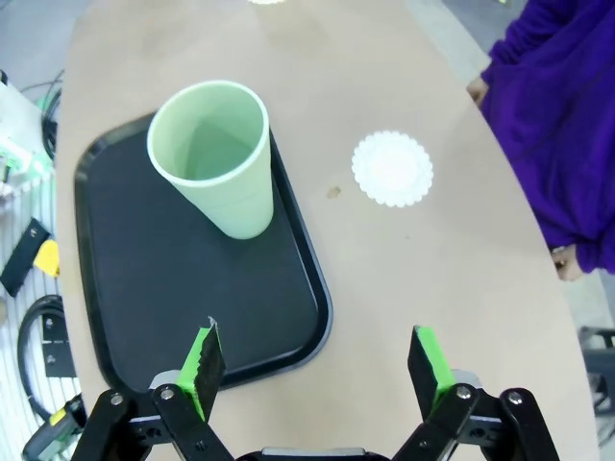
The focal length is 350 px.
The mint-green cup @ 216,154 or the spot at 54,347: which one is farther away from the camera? Probably the spot at 54,347.
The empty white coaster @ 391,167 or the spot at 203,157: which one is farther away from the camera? Probably the empty white coaster @ 391,167.
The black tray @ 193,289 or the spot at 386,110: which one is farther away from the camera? Probably the spot at 386,110.
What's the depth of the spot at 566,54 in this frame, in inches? Approximately 15 in.
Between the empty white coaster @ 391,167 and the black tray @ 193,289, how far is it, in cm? Somewhere around 26 cm.
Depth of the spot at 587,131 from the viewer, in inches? 15 in.
